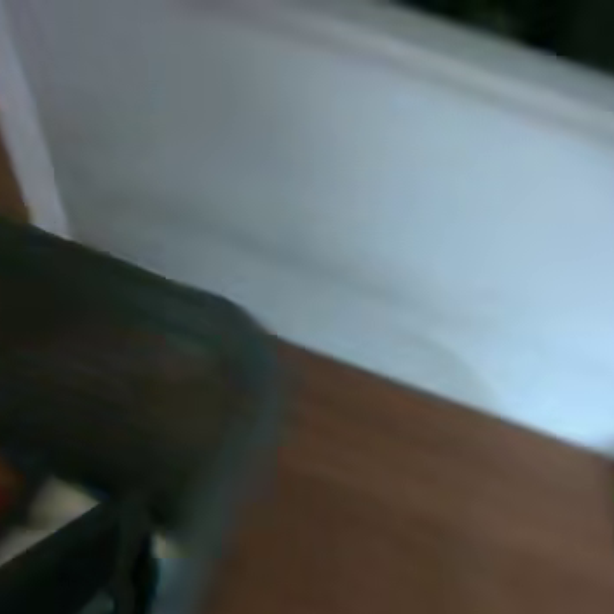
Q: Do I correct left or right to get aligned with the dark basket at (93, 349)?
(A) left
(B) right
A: (A) left
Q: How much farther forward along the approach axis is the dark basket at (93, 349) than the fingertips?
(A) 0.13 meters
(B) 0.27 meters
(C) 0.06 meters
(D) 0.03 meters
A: (B) 0.27 meters
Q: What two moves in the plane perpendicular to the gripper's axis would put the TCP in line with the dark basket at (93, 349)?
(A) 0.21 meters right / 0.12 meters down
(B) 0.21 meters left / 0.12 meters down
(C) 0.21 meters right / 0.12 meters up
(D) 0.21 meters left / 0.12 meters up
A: (B) 0.21 meters left / 0.12 meters down
